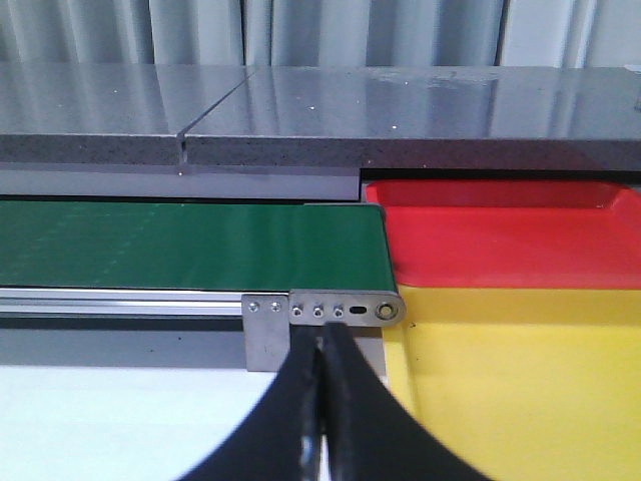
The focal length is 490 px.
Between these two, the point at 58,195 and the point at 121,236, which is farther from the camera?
the point at 58,195

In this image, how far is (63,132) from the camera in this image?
623 millimetres

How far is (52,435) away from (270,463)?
324 millimetres

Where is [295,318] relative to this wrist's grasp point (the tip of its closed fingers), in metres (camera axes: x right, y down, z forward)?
(-0.018, 0.030, 0.227)

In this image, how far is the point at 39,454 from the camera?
0.309 m

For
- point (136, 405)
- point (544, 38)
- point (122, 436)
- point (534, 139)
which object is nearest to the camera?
point (122, 436)

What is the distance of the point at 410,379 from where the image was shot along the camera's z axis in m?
0.323

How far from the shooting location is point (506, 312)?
41.1 centimetres

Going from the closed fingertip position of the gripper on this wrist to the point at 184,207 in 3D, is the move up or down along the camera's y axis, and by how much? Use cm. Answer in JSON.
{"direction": "up", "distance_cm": 5.2}

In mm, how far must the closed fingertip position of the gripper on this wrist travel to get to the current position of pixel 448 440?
233

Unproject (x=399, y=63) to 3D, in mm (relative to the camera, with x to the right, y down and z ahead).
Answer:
(198, -401, 1202)

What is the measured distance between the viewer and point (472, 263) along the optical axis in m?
0.506

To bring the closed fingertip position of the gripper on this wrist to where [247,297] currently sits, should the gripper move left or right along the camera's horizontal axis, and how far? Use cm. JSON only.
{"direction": "left", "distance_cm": 5.1}

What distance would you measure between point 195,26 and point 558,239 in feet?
3.123

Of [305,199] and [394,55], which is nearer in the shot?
[305,199]

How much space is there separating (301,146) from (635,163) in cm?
39.5

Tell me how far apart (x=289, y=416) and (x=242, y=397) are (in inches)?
11.47

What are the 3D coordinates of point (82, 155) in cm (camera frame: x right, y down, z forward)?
(-29.5, -9.2, 62.6)

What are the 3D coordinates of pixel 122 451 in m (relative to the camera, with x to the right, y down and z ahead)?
(-0.122, 0.139, 0.311)

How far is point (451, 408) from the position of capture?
33.4 centimetres

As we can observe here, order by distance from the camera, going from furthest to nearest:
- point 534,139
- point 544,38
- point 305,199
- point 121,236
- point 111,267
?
point 544,38 > point 305,199 > point 534,139 > point 121,236 > point 111,267

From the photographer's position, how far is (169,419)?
0.333 metres

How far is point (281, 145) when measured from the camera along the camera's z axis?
23.77 inches

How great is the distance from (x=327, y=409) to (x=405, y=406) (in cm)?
23.1

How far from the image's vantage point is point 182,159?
62.1 centimetres

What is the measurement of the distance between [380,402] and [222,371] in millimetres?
315

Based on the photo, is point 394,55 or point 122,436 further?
point 394,55
